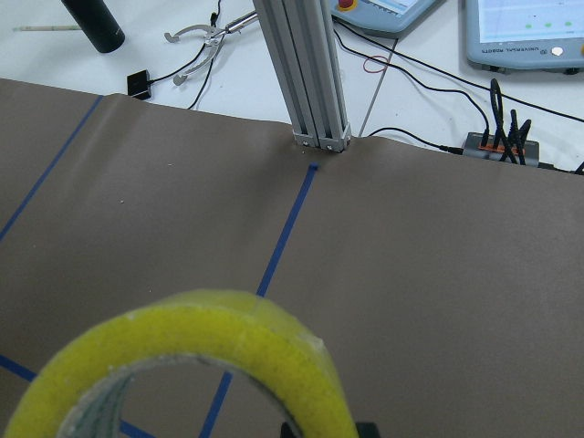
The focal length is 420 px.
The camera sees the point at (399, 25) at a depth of 73.2 centimetres.
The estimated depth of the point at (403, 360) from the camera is 39.7 centimetres.
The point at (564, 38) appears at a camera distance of 63.4 centimetres.
